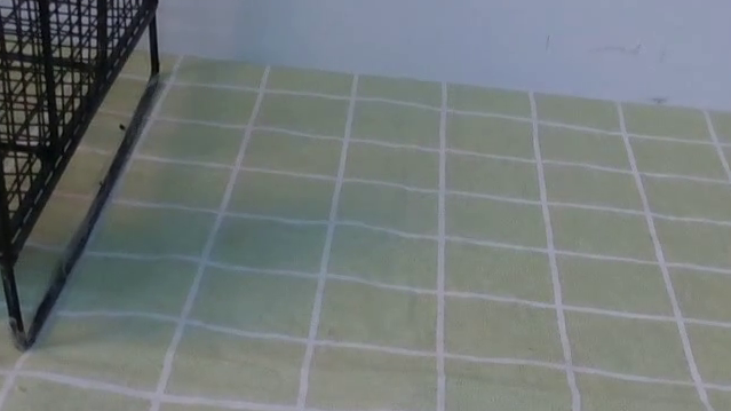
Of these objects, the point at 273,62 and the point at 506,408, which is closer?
the point at 506,408

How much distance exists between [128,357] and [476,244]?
0.16 meters

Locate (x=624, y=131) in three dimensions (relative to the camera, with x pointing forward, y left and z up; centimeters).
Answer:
(55.3, -13.6, 3.9)

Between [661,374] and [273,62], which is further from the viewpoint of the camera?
[273,62]

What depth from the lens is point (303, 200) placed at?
0.47 m

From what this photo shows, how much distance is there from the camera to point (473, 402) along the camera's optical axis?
368 mm

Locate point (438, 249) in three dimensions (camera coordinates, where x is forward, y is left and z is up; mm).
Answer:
(448, -32, -19)

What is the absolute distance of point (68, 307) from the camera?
0.39 metres

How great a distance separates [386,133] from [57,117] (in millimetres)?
180

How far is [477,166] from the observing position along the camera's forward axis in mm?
508

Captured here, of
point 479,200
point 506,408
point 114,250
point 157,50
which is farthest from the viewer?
point 157,50

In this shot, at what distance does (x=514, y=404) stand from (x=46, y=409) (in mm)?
163

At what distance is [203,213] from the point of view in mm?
456

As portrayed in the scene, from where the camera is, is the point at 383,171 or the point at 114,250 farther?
the point at 383,171

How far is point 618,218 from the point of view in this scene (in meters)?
0.48

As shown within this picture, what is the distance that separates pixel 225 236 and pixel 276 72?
160 millimetres

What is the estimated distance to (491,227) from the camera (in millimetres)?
465

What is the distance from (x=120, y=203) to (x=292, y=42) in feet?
0.54

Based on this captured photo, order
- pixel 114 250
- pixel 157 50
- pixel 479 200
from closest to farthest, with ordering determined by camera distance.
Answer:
1. pixel 114 250
2. pixel 479 200
3. pixel 157 50

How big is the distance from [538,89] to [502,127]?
0.05 metres

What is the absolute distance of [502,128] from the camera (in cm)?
54.5

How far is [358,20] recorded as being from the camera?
1.868ft

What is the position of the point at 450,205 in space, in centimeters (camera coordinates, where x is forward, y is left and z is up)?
(47.8, -3.9, 0.0)
